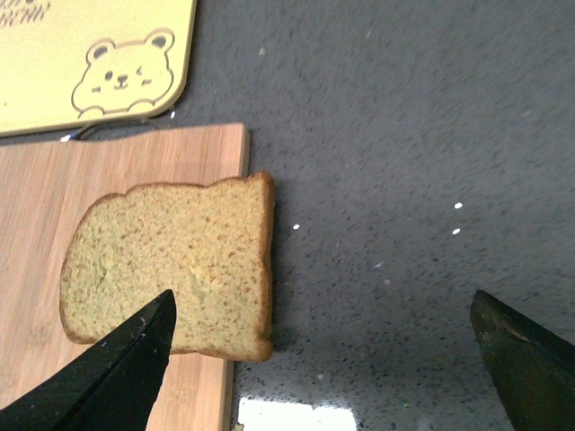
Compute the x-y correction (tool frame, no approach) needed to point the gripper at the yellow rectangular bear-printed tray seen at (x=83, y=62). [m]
Left 0.211 metres; up 0.029 metres
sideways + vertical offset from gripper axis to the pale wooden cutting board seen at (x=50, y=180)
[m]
Left 0.204 metres; down 0.048 metres
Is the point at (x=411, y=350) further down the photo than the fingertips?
Yes
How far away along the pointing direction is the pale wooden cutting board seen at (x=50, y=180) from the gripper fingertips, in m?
0.193 metres
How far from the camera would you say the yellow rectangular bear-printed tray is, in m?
0.349 metres
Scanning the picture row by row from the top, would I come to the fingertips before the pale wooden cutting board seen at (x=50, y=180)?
No
